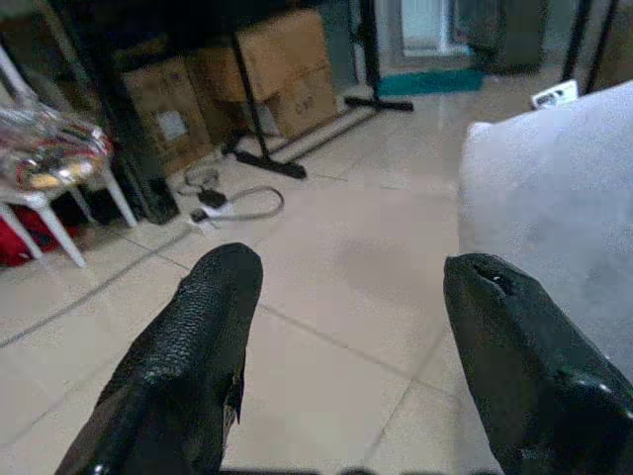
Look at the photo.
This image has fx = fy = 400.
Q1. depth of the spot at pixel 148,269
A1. around 1.087 meters

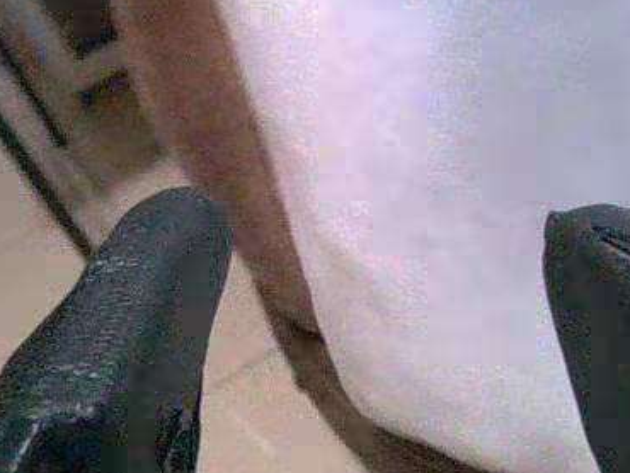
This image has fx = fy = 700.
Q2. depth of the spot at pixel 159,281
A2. around 0.074 meters

